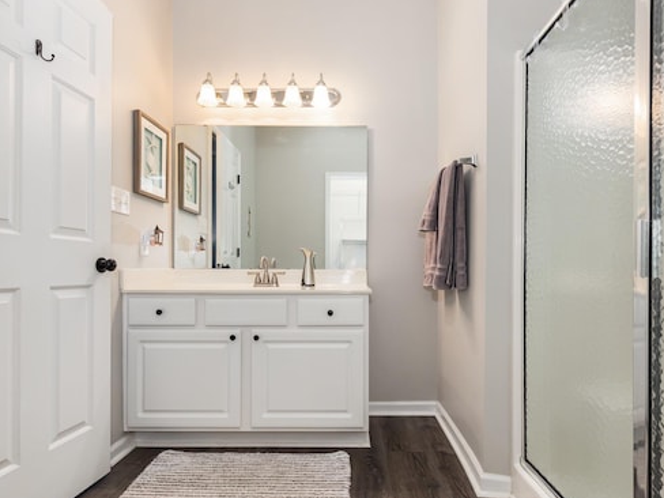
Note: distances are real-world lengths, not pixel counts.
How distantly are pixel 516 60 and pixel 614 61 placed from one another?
2.20 feet

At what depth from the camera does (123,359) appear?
7.64 feet

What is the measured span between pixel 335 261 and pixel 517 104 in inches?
54.9

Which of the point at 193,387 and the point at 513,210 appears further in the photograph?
the point at 193,387

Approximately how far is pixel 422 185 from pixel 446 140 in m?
0.35

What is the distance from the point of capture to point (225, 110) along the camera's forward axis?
2994 mm

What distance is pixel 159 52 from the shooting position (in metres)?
2.79

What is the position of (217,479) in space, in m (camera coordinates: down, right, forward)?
(0.92, -0.46, 2.00)

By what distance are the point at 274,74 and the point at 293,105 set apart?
8.5 inches

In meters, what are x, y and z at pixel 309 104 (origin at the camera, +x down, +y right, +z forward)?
(-0.83, -0.13, 2.93)

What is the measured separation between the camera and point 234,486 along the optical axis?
6.37ft

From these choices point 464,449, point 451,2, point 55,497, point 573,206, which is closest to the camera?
point 573,206

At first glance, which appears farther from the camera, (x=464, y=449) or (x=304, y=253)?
(x=304, y=253)

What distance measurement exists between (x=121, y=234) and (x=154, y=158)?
52 cm

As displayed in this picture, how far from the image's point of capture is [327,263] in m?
2.92

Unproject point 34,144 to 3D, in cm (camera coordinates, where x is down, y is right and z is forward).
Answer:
(-33, -95, 166)

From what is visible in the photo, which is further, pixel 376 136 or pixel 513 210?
pixel 376 136

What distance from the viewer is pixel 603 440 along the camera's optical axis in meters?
1.26

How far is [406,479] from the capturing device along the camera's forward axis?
1.99 meters

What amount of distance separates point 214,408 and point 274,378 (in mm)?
304

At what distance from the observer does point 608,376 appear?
1.24 m

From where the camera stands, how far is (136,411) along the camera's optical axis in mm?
2311

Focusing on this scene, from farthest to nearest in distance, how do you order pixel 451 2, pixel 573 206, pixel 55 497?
1. pixel 451 2
2. pixel 55 497
3. pixel 573 206
